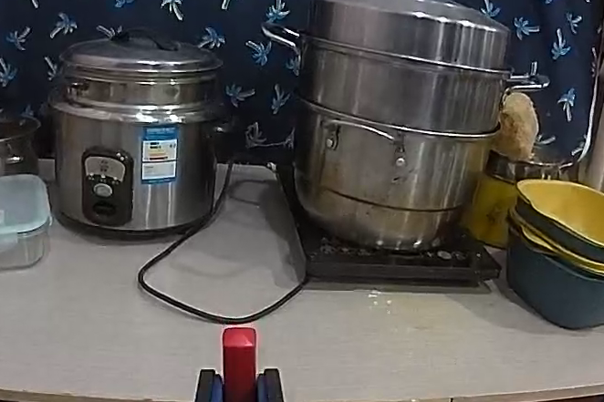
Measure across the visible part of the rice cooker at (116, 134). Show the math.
Physical size ≈ 22.8 cm
Endpoints: (53, 134), (215, 134)
Size in the image = 215 - 53 = 162 px
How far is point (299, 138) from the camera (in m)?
0.757
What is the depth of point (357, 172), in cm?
68.5
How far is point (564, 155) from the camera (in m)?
0.927
